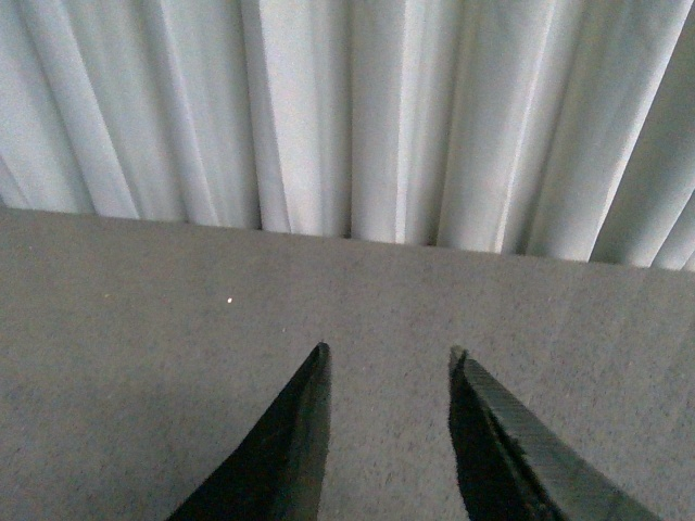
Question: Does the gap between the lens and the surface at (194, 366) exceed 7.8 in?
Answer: Yes.

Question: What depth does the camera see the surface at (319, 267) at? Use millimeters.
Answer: Depth: 590 mm.

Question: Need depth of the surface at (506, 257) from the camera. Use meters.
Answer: Roughly 0.625 m.

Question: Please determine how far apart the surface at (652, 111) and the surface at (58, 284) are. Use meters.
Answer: Estimated: 0.748 m.

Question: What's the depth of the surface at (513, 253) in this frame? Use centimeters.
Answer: Close to 65.4 cm.

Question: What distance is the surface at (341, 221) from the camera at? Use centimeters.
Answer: The surface at (341, 221) sits about 66.0 cm away.

